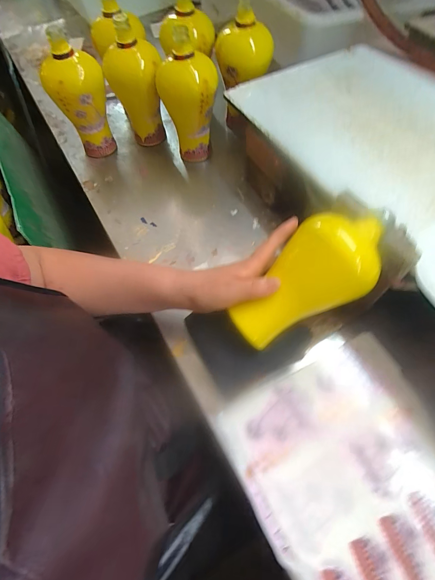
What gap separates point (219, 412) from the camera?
395mm

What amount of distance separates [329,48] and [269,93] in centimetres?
15.6

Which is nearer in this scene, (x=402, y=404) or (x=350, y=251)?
(x=350, y=251)

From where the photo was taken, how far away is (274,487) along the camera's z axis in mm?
354

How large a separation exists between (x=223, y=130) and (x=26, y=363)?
61.8cm

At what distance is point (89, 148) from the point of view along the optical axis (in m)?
0.608

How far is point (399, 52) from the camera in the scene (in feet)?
1.854

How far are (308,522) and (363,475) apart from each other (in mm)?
86

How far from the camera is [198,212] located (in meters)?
0.570

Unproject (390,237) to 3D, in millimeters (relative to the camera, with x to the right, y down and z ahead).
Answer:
(193, -59, 334)

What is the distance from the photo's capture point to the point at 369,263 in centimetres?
32.9

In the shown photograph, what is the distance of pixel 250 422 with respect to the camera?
38.3 cm

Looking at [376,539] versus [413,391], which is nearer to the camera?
[376,539]

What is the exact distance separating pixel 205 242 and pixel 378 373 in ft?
1.119

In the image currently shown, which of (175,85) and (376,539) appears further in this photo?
(175,85)

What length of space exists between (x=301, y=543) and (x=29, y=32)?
134.0 centimetres

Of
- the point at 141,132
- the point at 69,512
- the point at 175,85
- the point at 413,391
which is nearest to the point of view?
the point at 69,512

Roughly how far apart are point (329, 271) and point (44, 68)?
565 millimetres

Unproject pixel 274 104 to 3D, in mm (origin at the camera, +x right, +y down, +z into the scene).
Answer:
(107, -349, 563)

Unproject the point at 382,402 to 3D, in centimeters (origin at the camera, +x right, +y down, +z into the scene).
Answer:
(22.0, 15.1, 39.7)

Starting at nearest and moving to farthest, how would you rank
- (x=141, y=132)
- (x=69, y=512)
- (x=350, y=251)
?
1. (x=69, y=512)
2. (x=350, y=251)
3. (x=141, y=132)

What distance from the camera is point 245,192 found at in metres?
0.593

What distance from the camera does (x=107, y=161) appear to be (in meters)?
0.634
